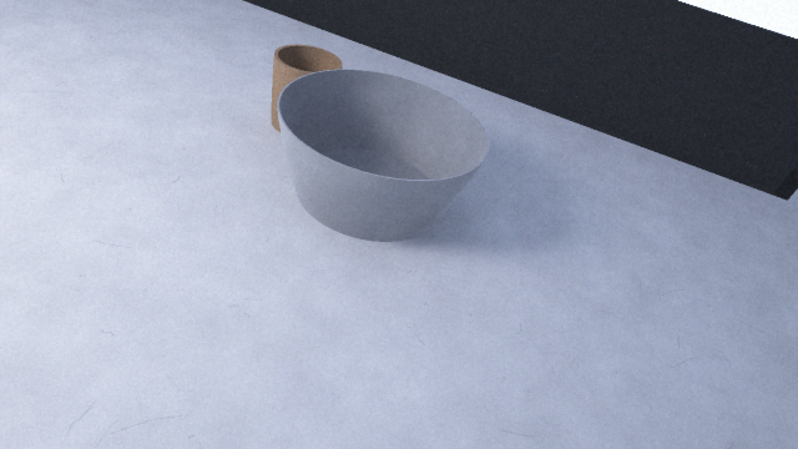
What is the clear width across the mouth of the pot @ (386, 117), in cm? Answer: 22.4
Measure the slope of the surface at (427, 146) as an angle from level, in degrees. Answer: 73
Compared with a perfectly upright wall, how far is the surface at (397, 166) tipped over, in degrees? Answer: 89
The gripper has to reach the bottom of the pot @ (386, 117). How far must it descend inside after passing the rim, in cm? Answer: 9.5
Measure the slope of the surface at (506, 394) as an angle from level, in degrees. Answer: 0
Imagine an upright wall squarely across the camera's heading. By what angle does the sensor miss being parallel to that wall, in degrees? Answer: 38
